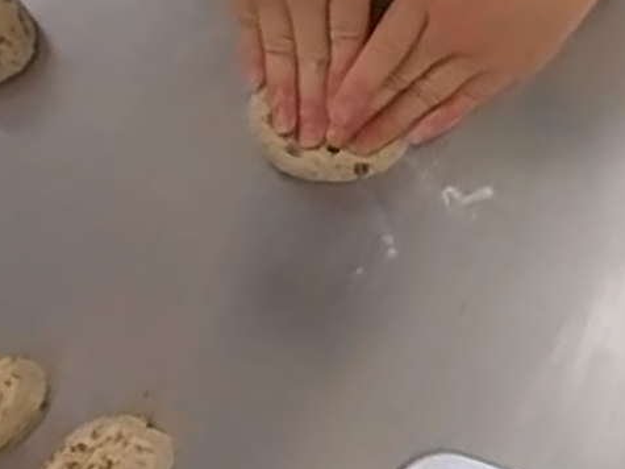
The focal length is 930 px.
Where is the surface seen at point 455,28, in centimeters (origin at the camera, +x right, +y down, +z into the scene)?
(6.7, -9.6, 42.7)

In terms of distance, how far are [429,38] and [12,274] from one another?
248 mm

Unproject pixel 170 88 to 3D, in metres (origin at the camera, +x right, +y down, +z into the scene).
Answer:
(-0.079, -0.082, 0.514)

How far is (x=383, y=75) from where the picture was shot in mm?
443

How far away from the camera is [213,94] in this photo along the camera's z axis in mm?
525

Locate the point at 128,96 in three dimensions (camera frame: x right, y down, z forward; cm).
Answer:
(-10.0, -7.5, 50.2)

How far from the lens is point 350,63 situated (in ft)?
1.47

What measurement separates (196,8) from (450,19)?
0.476ft

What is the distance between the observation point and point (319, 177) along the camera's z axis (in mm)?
463

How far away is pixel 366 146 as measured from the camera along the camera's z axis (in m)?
0.46

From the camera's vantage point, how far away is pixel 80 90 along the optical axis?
0.49 m

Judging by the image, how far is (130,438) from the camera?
1.403ft

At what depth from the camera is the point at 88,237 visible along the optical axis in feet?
1.70

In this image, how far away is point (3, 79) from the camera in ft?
1.56
